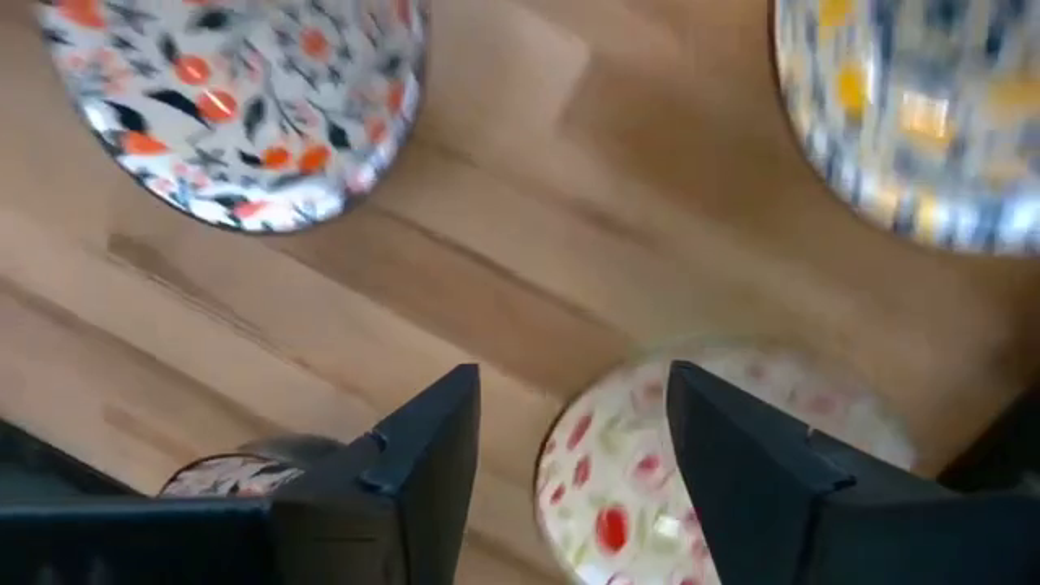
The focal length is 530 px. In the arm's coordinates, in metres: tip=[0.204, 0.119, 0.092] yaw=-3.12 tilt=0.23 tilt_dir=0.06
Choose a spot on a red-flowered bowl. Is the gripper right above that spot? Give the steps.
Red-flowered bowl: pixel (244, 112)
Going straight down, the gripper lands at: (621, 246)
Gap right in the picture ≈ -0.137 m
Gap up in the picture ≈ 0.049 m
Picture right, in the arm's axes = (cos(yaw), sin(yaw)) = (cos(-3.12), sin(-3.12)) = (-1.000, -0.022)
Picture up, in the arm's axes = (-sin(yaw), cos(yaw)) = (0.022, -1.000)
Move = gap right × picture right + gap up × picture up = -0.137 × (-1.000, -0.022) + 0.049 × (0.022, -1.000) = (0.138, -0.046) m
Goal = tip + move = (0.204, 0.119) + (0.138, -0.046) = (0.342, 0.073) m
Distance to move = √(0.138² + (-0.046)²) = 0.145 m
Lined up (within 0.02 m)? 0.145 ≥ 0.02, so no
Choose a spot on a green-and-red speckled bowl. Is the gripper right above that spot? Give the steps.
Green-and-red speckled bowl: pixel (611, 473)
Going straight down, the gripper lands at: (621, 246)
Gap right in the picture ≈ 0.003 m
Gap up in the picture ≈ -0.105 m
Picture right, in the arm's axes = (cos(yaw), sin(yaw)) = (cos(-3.12), sin(-3.12)) = (-1.000, -0.022)
Picture up, in the arm's axes = (-sin(yaw), cos(yaw)) = (0.022, -1.000)
Move = gap right × picture right + gap up × picture up = 0.003 × (-1.000, -0.022) + (-0.105) × (0.022, -1.000) = (-0.005, 0.105) m
Goal = tip + move = (0.204, 0.119) + (-0.005, 0.105) = (0.199, 0.224) m
Distance to move = √((-0.005)² + 0.105²) = 0.105 m
Lined up (within 0.02 m)? 0.105 ≥ 0.02, so no
